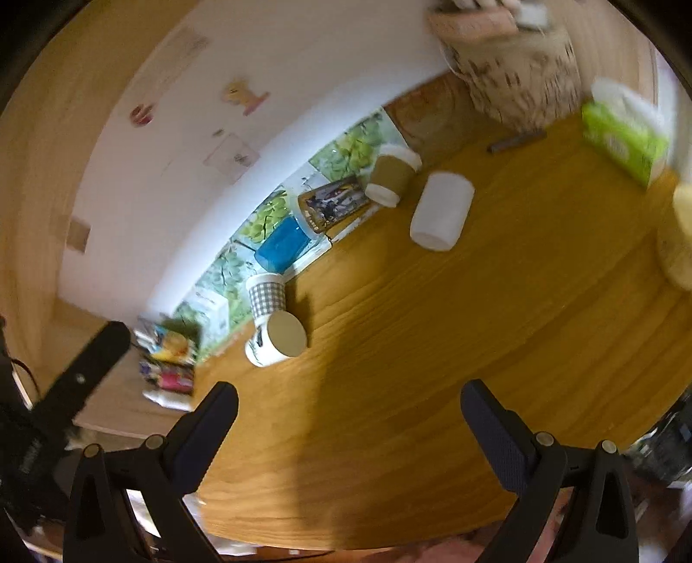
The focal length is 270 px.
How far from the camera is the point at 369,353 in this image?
1.097 feet

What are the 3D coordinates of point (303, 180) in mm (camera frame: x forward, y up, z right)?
(424, 215, -82)

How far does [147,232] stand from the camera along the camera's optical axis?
38.5cm

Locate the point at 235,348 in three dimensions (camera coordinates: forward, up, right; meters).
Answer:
(0.517, -0.091, -0.240)

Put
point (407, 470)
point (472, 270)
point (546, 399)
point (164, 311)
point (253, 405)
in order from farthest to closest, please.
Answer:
point (164, 311) > point (253, 405) > point (472, 270) > point (407, 470) > point (546, 399)

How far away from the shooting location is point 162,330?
1.791ft

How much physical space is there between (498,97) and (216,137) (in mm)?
431

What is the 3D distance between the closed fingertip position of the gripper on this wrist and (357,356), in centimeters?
21.8

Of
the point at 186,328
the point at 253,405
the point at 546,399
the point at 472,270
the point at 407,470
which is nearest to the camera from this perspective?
the point at 546,399

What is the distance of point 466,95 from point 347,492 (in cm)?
65.9

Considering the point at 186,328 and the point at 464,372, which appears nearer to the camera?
the point at 464,372

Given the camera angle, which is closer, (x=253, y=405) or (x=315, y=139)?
(x=315, y=139)

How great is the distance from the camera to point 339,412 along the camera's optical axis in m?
0.33

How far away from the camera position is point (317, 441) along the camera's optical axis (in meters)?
0.33

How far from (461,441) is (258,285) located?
0.37 m

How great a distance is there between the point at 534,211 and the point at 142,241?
0.65m

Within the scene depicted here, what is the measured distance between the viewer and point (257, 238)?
0.49 m

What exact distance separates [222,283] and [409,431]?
49.4 centimetres

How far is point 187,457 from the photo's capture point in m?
0.06

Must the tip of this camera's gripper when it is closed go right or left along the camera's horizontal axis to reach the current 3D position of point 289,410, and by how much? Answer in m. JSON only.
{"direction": "left", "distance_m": 0.094}

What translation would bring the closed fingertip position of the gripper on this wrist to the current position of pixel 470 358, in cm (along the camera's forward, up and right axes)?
(13.2, -2.1, 12.7)

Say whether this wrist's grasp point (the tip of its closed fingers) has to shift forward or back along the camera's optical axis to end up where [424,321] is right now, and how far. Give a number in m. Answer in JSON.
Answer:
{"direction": "forward", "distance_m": 0.177}

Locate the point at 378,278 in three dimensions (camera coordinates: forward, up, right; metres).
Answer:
(0.366, 0.036, 0.039)

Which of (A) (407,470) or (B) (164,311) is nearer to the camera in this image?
(A) (407,470)

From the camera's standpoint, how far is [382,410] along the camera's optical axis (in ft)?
0.98

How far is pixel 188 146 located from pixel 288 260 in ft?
0.89

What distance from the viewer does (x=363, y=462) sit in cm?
28.6
